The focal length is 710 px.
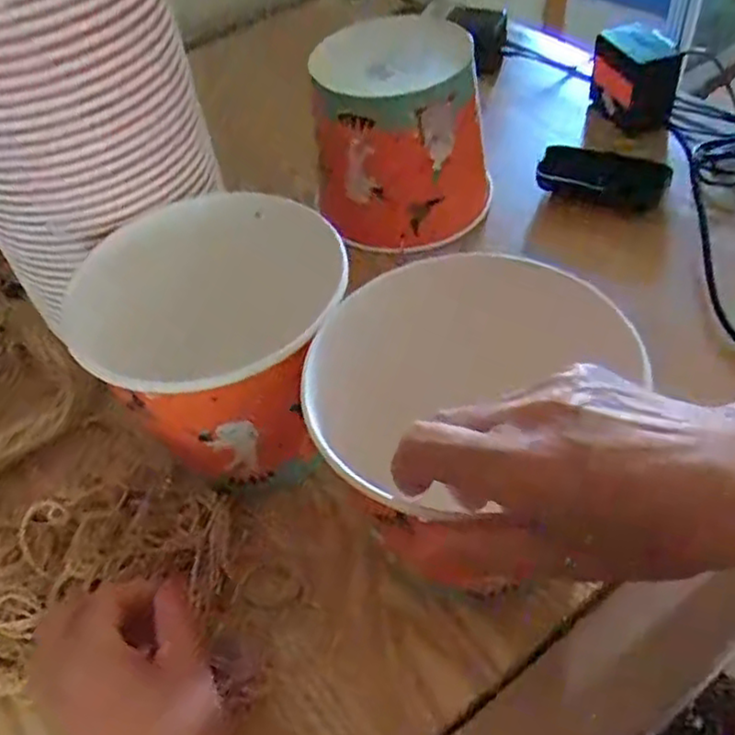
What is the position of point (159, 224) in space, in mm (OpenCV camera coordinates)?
(-144, -99, 491)

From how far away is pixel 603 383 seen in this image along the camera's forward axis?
10.73 inches

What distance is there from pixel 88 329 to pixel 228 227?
0.461ft

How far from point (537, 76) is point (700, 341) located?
1.158 feet

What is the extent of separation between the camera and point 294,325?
55.4 centimetres

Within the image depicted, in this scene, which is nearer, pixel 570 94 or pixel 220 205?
pixel 220 205

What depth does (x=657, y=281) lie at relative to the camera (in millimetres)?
606

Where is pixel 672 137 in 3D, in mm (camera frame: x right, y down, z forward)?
(294, -222, 682)

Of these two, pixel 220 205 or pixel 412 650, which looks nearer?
pixel 412 650

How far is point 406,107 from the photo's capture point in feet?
1.74

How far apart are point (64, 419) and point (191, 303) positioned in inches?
4.87

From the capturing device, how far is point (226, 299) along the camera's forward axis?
53.9cm

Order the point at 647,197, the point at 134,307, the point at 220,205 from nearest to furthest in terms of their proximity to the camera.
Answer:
the point at 220,205 < the point at 134,307 < the point at 647,197

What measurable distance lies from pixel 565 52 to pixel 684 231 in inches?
15.87

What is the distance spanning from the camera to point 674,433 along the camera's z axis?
253 millimetres

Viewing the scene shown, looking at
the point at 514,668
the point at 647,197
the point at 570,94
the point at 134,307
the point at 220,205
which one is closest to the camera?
the point at 514,668

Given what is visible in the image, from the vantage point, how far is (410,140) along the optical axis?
0.55 meters

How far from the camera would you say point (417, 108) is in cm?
52.7

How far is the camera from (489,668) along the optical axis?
38.4 cm

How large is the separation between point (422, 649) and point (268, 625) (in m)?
0.09

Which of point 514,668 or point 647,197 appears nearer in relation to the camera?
point 514,668

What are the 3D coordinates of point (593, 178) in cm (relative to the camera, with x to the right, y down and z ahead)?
(19.6, -16.4, 61.4)

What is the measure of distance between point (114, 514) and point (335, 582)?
147 mm
